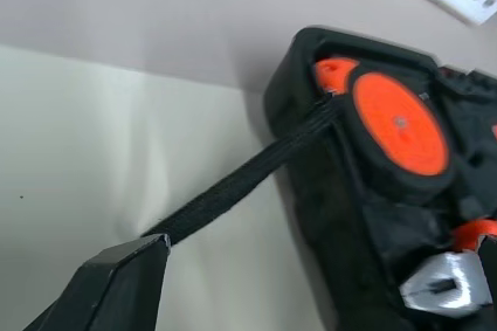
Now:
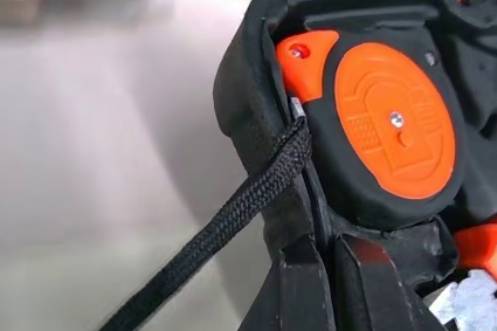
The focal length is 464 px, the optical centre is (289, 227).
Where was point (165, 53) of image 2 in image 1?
out of view
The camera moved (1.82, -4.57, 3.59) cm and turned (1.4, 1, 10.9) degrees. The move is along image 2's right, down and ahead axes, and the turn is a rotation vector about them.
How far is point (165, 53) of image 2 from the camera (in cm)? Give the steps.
In image 1: out of view, so can't triangulate
Depth ≈ 20.5 cm
